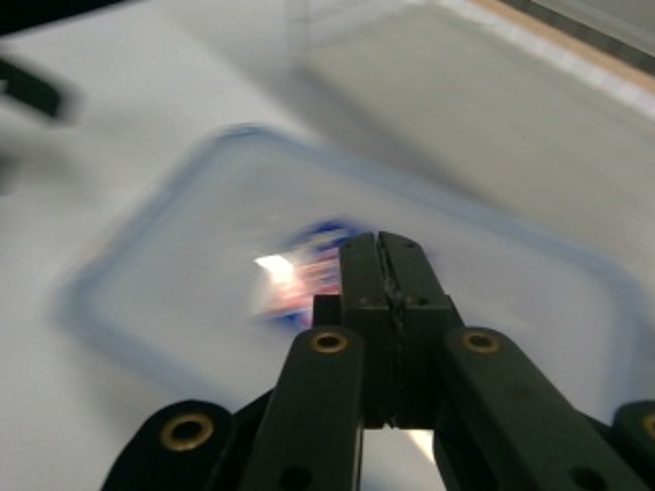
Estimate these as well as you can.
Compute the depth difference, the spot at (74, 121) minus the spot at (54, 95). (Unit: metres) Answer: 0.052
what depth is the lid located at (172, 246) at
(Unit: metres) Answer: 0.258
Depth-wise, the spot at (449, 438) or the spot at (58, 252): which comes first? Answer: spot at (449, 438)
